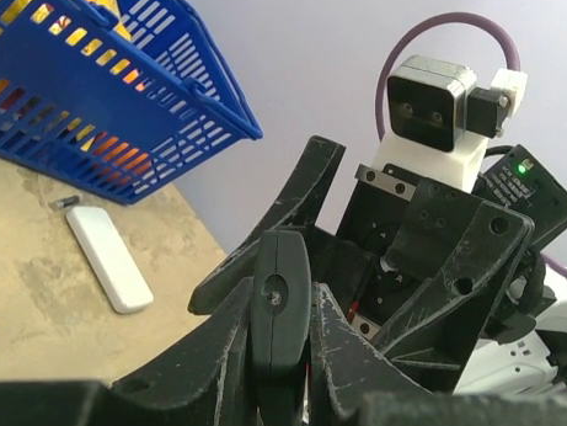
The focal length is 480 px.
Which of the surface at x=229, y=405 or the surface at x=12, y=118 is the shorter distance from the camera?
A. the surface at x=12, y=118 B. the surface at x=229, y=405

B

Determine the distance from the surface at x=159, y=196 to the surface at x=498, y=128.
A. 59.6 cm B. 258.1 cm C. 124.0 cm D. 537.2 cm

A

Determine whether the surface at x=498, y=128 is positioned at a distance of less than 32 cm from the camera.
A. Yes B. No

A

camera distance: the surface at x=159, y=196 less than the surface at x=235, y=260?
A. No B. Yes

A

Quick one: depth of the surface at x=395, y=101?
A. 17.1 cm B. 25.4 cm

B

